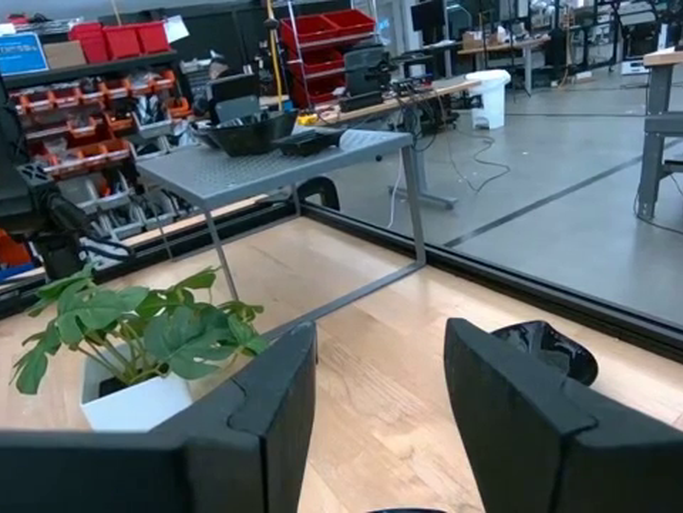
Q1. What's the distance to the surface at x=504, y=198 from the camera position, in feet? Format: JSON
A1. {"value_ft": 10.2}

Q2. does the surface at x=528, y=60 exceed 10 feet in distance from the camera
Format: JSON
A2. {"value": true}

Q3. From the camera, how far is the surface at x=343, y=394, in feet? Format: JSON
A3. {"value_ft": 1.2}

